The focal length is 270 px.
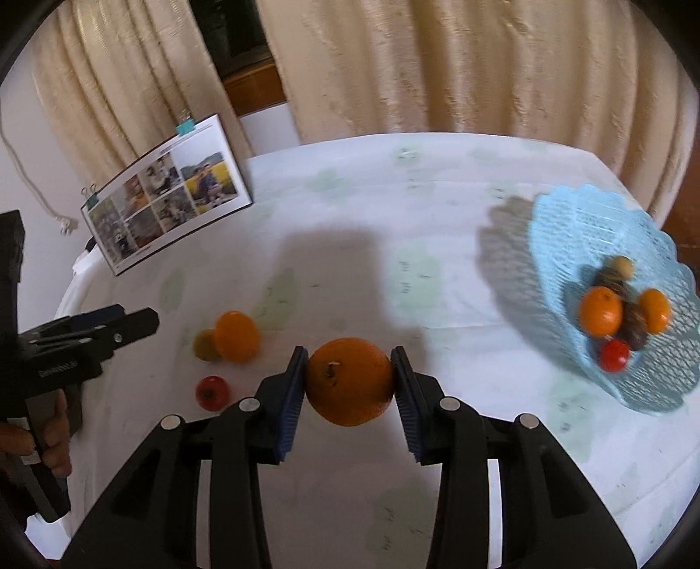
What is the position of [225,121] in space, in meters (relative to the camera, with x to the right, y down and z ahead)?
(-0.295, -0.404, 0.516)

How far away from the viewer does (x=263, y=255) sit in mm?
274

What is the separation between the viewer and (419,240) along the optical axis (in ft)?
0.787

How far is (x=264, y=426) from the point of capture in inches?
2.73

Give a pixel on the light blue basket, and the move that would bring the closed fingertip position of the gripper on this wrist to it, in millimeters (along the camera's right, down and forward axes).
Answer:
(568, 228), offset (205, -91, 52)

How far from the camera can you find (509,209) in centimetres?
24.2

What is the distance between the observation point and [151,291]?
0.289 meters

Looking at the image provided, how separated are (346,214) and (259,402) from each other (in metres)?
0.240

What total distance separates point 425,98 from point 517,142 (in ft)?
0.995

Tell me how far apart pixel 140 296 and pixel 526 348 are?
1.431 feet

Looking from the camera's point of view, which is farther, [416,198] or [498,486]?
[416,198]

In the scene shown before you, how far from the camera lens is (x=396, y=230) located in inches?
10.01

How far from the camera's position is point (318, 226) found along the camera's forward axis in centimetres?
28.1

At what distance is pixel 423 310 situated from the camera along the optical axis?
0.198m

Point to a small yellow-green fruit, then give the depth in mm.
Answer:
(203,345), 196 mm

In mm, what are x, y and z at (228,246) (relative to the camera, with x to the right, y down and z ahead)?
(-143, -49, 300)

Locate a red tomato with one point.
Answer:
(212, 392)

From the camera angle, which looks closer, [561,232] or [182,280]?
[561,232]

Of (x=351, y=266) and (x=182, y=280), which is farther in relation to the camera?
(x=182, y=280)

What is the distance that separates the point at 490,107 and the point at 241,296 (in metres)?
0.651
